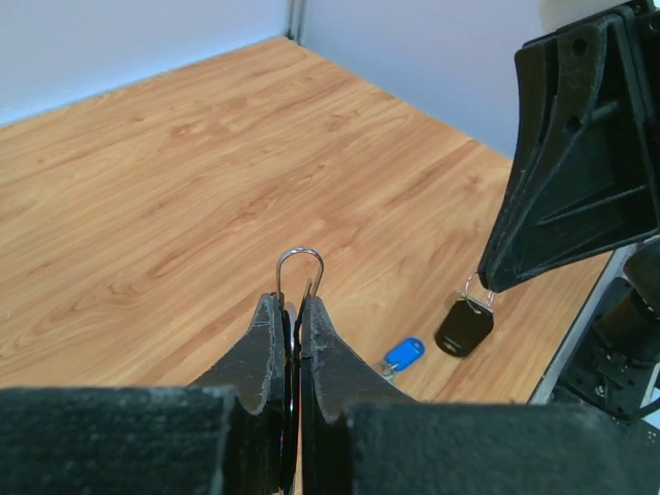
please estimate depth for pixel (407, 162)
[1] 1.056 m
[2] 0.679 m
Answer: 2
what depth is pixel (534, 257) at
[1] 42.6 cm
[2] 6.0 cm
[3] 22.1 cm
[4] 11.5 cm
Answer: 3
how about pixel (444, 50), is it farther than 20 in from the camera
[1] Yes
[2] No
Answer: 1
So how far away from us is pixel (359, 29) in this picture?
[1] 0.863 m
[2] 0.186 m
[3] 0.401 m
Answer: 1
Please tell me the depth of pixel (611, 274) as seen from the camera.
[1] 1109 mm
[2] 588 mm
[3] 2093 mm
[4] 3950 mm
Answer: 2
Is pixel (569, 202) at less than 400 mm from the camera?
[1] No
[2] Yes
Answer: 2
